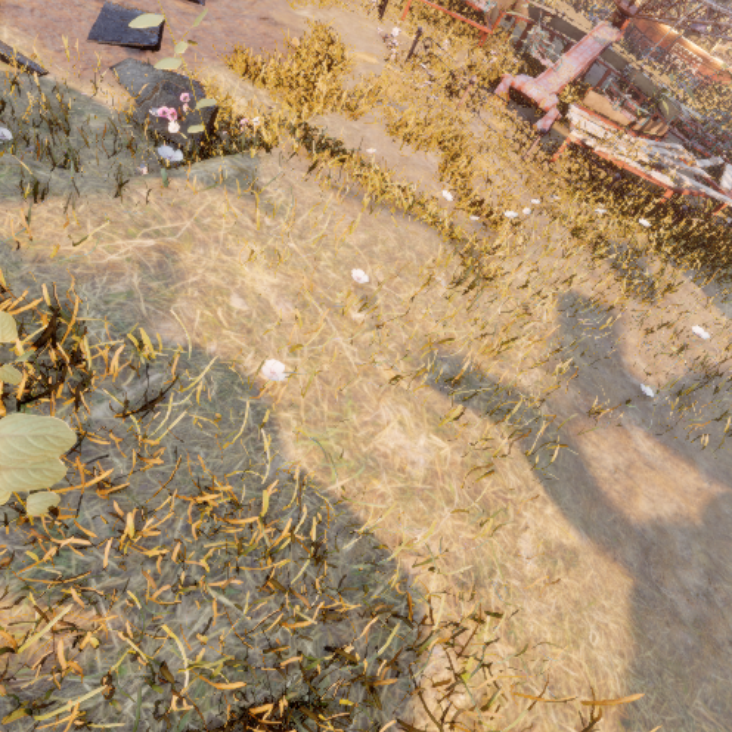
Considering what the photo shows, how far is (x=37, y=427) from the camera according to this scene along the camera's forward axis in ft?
6.44

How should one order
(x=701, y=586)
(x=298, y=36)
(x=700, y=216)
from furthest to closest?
(x=700, y=216) > (x=298, y=36) > (x=701, y=586)

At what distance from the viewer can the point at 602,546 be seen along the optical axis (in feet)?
16.1

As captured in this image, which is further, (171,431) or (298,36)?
(298,36)

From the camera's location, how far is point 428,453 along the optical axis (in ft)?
14.9

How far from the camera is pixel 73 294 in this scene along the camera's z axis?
3.85m

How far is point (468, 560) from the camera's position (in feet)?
13.2

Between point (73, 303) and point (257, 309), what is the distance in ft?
5.26

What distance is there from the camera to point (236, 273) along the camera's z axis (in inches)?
187

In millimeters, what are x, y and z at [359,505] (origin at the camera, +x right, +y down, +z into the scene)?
(-56, 1103, 3699)

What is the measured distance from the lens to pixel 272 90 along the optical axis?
9.19 metres

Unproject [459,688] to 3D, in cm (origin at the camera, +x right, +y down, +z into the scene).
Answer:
(67, 232, 336)

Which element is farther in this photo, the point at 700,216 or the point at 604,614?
the point at 700,216

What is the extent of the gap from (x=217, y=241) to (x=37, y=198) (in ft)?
5.25

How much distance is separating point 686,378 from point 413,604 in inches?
274

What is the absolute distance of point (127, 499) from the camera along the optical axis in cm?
315

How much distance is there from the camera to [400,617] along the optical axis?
3150 millimetres

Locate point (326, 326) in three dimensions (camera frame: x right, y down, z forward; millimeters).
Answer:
(-412, -400, 4906)

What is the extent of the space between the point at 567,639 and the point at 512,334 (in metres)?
3.88

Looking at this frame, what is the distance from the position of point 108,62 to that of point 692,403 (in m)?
10.6

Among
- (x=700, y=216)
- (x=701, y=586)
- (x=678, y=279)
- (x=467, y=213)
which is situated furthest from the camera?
(x=700, y=216)

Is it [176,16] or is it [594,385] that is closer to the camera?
[594,385]

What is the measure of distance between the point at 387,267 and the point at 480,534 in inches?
133
